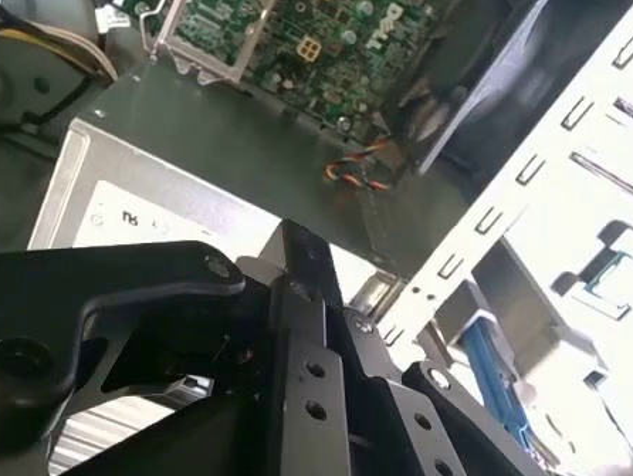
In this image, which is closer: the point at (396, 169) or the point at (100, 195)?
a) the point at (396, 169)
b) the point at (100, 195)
b

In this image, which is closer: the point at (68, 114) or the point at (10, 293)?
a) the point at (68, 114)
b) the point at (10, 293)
b

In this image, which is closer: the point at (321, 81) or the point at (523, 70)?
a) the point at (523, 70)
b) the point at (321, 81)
a

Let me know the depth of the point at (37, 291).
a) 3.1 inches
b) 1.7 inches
a

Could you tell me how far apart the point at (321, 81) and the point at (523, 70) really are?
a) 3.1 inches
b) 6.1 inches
b

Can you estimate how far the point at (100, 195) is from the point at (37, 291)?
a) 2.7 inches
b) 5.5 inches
b

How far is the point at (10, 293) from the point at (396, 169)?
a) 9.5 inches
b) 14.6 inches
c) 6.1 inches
a

